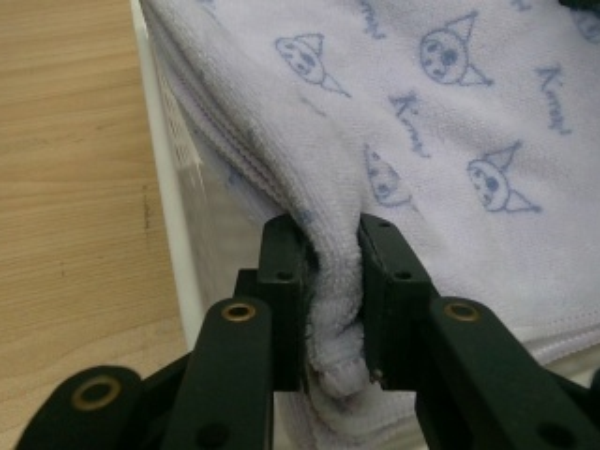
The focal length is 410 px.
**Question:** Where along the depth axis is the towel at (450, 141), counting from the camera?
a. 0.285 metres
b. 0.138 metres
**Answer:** b.

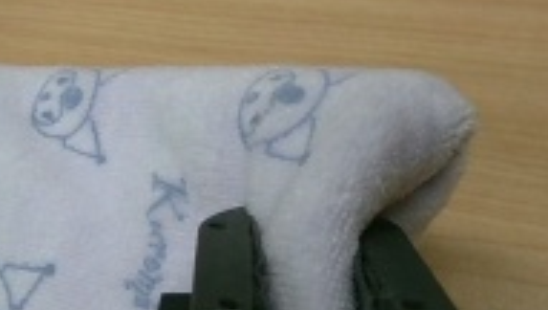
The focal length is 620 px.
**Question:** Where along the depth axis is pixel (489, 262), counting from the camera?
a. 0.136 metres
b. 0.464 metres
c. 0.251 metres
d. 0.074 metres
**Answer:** a.

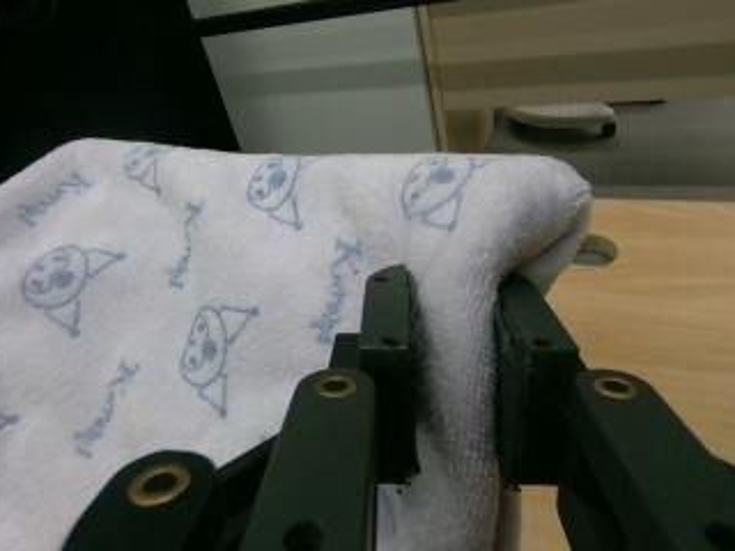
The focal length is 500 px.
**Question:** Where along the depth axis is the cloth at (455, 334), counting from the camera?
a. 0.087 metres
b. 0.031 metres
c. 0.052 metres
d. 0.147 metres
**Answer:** a.

